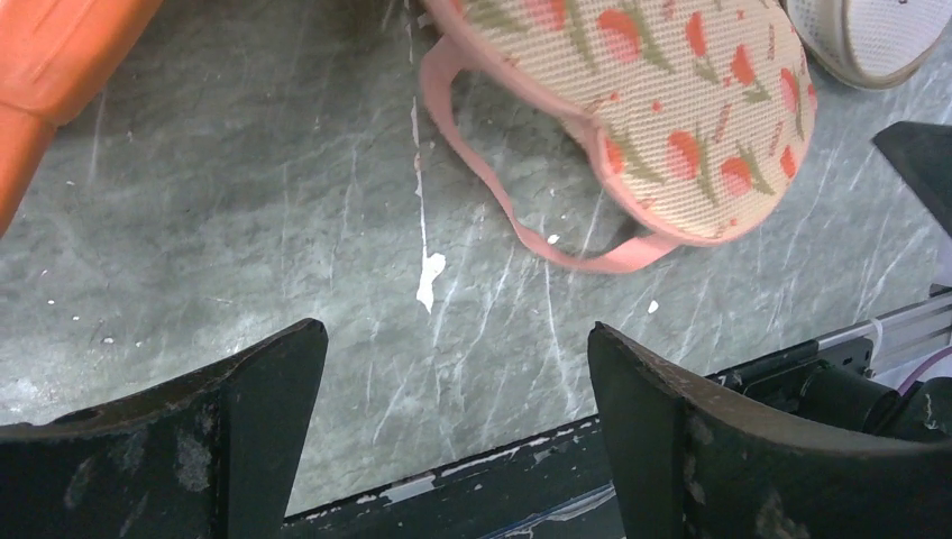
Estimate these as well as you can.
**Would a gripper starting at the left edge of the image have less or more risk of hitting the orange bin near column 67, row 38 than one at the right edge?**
More

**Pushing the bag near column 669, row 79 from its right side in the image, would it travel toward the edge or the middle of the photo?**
The middle

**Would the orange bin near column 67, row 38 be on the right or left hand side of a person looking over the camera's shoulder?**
Left

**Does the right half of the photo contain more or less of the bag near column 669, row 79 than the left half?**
More

